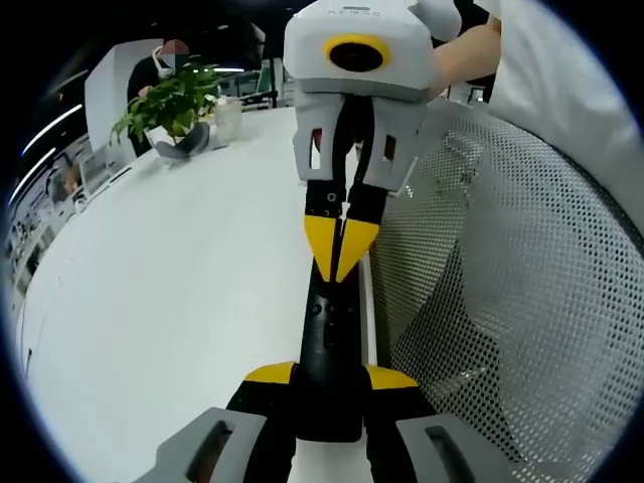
[request] For this image, determine the depth of the spot at <350, 83>. Answer in cm.
[reply] approx. 8.0 centimeters
[request] Say how far the black remote @ <330, 332> is from the spot at <487, 377>. Answer in cm.
[reply] approx. 13.6 centimeters
[request] Find the distance between the black remote @ <330, 332> and the camera. Answer in cm.
[reply] approx. 12.2 centimeters
[request] How far away does the spot at <487, 377> sit from the point where this was shot in cm?
[reply] approx. 11.6 centimeters
